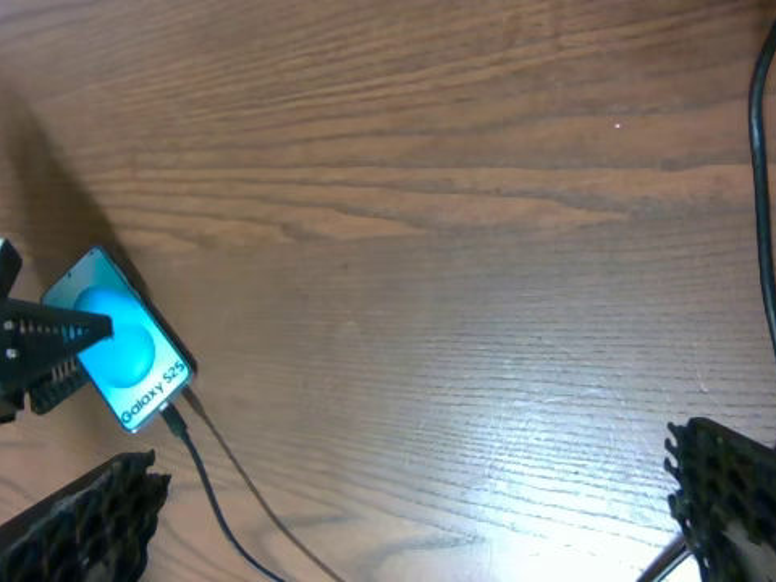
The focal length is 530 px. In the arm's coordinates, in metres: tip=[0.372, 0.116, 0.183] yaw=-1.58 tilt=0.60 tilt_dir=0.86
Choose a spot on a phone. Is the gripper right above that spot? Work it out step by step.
Phone: pixel (138, 366)
Spot straight below the gripper: (574, 340)
Gap right in the picture ≈ -0.309 m
Gap up in the picture ≈ -0.041 m
Picture right, in the arm's axes = (cos(yaw), sin(yaw)) = (cos(-1.58), sin(-1.58)) = (-0.009, -1.000)
Picture up, in the arm's axes = (-sin(yaw), cos(yaw)) = (1.000, -0.009)
Move = gap right · picture right + gap up · picture up = -0.309 · (-0.009, -1.000) + (-0.041) · (1.000, -0.009) = (-0.038, 0.309) m
Target = tip + move = (0.372, 0.116) + (-0.038, 0.309) = (0.334, 0.425) m
Length of the move = √((-0.038)² + 0.309²) = 0.311 m
Lined up (within 0.02 m)? 0.311 ≥ 0.02, so no
